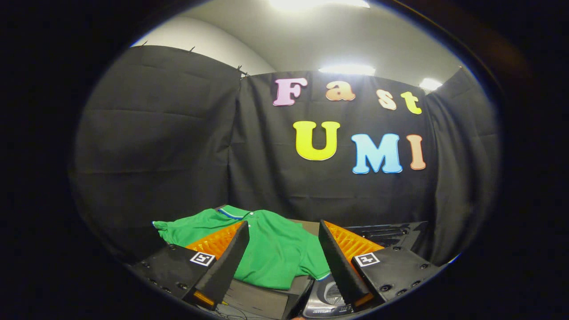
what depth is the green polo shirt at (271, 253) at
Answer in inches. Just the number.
8.8
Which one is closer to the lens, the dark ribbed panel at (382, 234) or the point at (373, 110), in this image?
dark ribbed panel at (382, 234)
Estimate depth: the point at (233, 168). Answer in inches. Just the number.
39.5
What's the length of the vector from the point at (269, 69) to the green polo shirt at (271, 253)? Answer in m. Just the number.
2.844
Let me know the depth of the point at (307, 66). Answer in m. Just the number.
2.114
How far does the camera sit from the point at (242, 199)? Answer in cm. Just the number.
100.1
